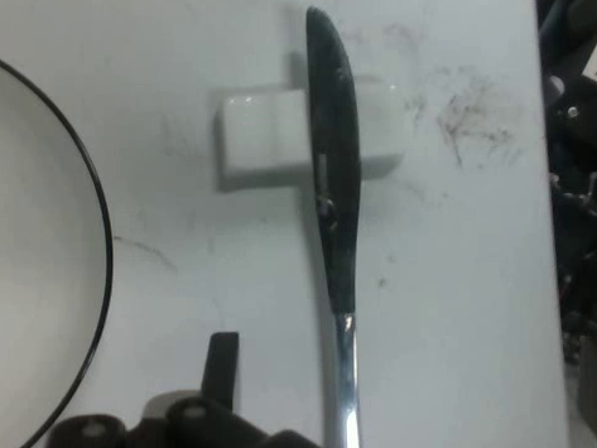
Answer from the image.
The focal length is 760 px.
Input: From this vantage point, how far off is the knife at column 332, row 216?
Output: About 30.7 cm.
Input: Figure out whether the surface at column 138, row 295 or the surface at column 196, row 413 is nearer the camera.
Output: The surface at column 196, row 413 is closest.
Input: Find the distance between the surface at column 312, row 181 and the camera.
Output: I'd say 32.4 cm.
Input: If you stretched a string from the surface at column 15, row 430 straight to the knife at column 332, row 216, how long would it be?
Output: About 15.1 cm apart.
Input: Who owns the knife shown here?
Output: The photo doesn't show who owns the knife, so I can't tell.
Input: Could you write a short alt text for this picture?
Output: A table knife leans on a small white rest beside a dark-rimmed white plate on a pale surface.
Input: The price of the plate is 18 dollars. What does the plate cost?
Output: The plate costs 18 dollars.
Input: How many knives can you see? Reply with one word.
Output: One
